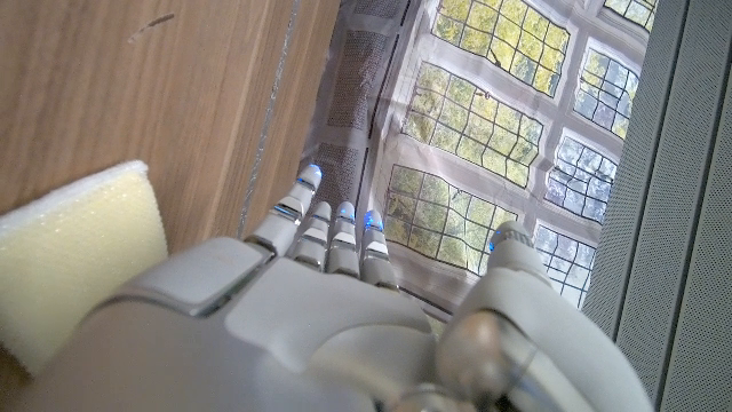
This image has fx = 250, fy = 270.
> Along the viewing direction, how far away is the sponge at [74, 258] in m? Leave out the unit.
0.112
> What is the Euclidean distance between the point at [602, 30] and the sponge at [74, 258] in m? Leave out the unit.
1.027
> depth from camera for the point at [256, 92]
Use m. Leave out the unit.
0.281
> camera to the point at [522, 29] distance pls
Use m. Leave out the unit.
0.611
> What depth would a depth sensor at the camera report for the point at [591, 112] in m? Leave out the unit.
0.661
